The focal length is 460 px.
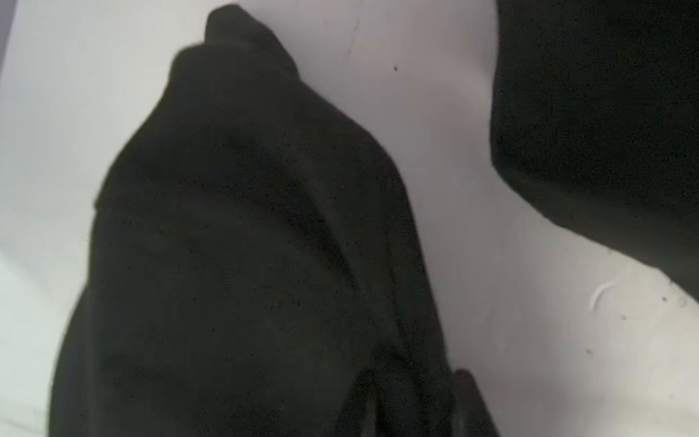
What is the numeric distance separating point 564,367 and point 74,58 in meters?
0.236

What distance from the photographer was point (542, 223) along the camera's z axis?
0.481 ft

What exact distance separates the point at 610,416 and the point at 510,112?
9.8 centimetres

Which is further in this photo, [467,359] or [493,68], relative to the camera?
[467,359]

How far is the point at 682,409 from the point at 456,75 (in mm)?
121

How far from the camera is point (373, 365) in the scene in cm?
13.6

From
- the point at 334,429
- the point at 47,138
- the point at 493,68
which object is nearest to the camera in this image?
the point at 334,429

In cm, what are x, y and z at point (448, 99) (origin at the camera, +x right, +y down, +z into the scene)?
(3.4, -3.8, 15.1)

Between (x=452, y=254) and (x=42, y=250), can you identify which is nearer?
(x=452, y=254)

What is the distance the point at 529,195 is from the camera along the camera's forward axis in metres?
0.141

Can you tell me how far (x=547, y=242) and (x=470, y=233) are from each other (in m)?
0.026

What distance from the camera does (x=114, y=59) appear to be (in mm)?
212

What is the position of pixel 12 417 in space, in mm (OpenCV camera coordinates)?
(-169, 91, 287)

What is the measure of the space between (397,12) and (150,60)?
11.1cm

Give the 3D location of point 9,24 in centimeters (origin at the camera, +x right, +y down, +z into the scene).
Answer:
(-16.1, -8.9, 23.7)

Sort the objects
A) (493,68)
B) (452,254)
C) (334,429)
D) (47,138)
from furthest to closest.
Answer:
(47,138) > (452,254) > (493,68) > (334,429)

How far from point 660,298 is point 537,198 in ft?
0.156

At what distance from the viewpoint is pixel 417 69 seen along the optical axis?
15.3 centimetres

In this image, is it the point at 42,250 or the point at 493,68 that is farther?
the point at 42,250

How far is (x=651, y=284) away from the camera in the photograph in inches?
5.35

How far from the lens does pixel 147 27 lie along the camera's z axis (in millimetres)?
200

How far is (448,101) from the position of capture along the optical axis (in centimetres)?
15.1

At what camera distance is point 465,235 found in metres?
0.159
